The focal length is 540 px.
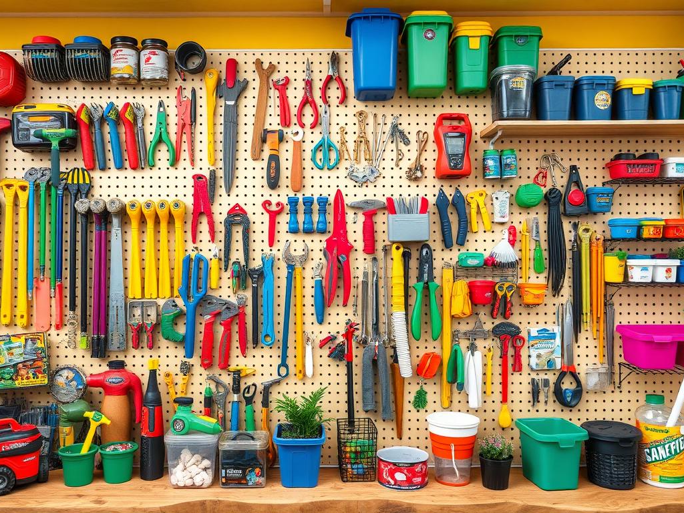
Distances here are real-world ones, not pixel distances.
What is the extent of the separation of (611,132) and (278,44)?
1.43 metres

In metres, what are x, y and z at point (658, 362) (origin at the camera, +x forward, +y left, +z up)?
(2.18, -1.25, -0.42)

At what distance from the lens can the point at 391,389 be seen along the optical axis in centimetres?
229

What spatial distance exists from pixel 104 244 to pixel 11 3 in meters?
1.04

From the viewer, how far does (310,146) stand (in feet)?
7.53

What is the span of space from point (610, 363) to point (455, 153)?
3.61 feet

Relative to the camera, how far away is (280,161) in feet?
7.51

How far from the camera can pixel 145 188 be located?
2259 millimetres

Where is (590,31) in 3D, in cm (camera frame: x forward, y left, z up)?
(236, -106, 96)

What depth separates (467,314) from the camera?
2.26 metres

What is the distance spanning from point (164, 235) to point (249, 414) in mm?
819

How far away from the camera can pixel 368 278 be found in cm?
228

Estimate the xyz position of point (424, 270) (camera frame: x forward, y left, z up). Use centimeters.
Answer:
(227, -34, -6)

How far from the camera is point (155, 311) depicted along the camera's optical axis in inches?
88.0

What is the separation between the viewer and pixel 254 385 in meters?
2.27

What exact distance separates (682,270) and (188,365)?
2027 mm

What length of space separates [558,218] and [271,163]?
1.23m

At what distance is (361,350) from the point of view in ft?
7.53
